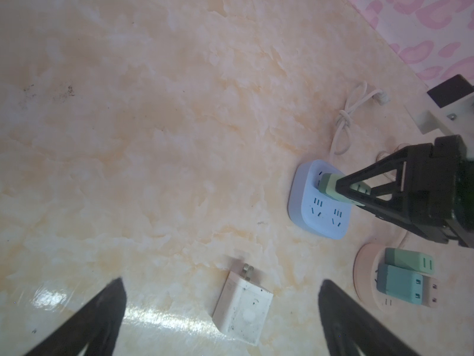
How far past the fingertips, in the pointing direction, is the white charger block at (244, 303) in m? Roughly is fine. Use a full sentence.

For the fingertips to be even with the white charger block at (244, 303), the arm must advance 0.08 meters.

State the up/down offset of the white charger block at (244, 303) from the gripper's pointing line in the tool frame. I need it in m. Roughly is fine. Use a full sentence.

From the hand camera's perspective, the white charger block at (244, 303) is offset from the gripper centerline by 0.13 meters down.

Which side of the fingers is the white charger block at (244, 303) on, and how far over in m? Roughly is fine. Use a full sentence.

To be in line with the white charger block at (244, 303), the fingertips should slide 0.03 meters to the right.

